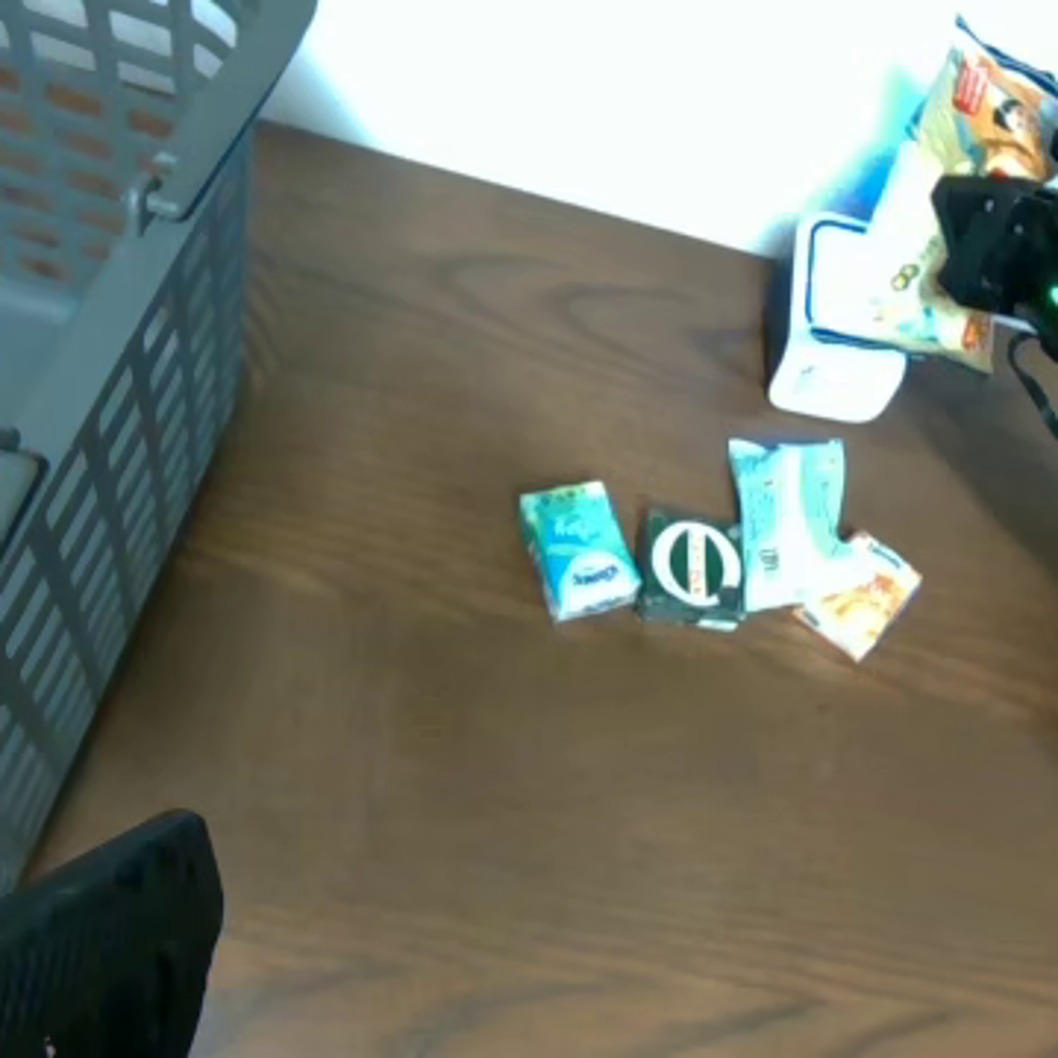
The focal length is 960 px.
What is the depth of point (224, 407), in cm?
48.7
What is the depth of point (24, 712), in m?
0.32
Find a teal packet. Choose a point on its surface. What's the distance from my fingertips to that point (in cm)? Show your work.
Where the fingertips would meet: pixel (660, 868), depth ≈ 9.5 cm
Teal packet: pixel (568, 530), depth ≈ 55.6 cm
Ahead = object depth - fingertip depth = 55.6 - 9.5 = 46.1 cm
Right of the fingertips ≈ -5.8 cm
Down from the fingertips ≈ -3.4 cm
Straight-line distance = sqrt(ahead^2 + right^2 + down^2) = sqrt(46.1^2 + (-5.8)^2 + (-3.4)^2) = 46.6 cm
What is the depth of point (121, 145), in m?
0.46
